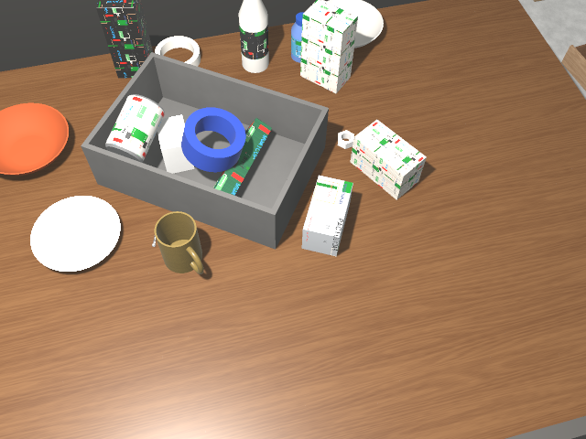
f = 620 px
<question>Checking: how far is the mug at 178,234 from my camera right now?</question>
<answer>Close to 113.1 cm.</answer>
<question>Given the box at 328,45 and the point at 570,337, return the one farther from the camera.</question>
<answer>That would be the box at 328,45.</answer>
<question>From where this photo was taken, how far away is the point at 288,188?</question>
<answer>The camera is 107.8 cm from the point at 288,188.</answer>
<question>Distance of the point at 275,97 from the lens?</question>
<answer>Somewhere near 119.2 cm.</answer>
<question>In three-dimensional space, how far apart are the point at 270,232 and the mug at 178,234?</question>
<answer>Around 17.3 cm, point to point.</answer>
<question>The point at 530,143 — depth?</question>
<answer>128.8 cm, roughly.</answer>
